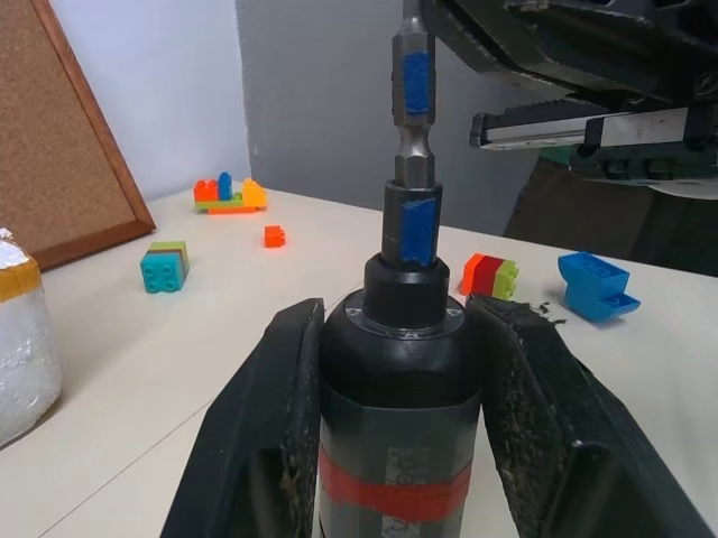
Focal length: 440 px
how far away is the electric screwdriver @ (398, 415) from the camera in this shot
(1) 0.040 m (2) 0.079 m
2
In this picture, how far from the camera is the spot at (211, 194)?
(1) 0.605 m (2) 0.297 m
1
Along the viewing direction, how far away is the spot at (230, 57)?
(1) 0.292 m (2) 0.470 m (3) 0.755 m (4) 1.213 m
3
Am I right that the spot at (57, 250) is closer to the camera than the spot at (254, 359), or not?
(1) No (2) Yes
1
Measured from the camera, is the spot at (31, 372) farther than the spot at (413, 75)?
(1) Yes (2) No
1
